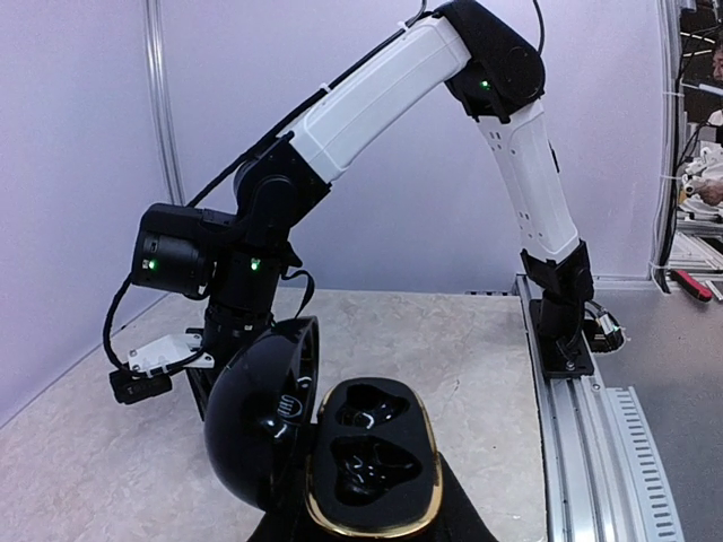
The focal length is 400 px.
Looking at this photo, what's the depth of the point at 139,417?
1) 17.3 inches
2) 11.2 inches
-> 1)
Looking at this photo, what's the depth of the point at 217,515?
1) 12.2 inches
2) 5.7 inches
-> 1)
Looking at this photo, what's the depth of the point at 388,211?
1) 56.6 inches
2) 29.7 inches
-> 2)
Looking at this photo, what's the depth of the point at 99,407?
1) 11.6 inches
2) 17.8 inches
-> 2)
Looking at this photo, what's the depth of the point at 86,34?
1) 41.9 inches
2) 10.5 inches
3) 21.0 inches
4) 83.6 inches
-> 3)
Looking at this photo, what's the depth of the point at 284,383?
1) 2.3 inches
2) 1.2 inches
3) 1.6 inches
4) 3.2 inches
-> 4)
